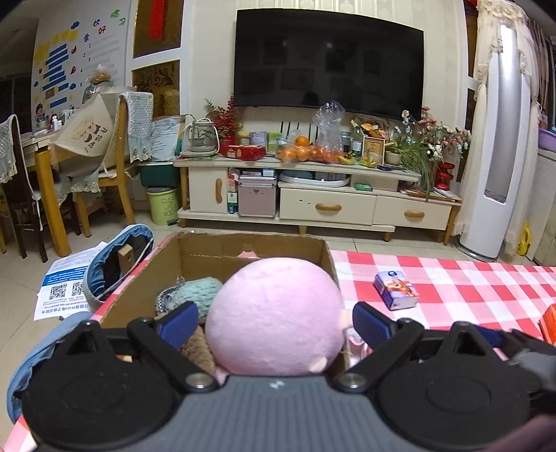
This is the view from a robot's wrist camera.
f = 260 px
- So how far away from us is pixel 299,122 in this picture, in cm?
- Looks like 140 cm.
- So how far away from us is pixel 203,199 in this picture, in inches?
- It's 54 in away.
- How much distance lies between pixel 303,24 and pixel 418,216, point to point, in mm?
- Approximately 1284 mm.
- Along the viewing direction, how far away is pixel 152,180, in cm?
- Looks like 139 cm.
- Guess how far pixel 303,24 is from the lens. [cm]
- About 107 cm from the camera.
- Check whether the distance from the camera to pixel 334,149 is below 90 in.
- Yep
